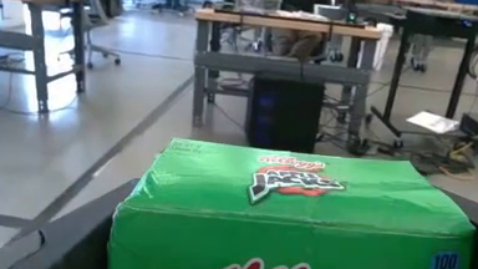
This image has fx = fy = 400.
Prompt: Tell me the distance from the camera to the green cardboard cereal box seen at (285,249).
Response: 7.6 cm

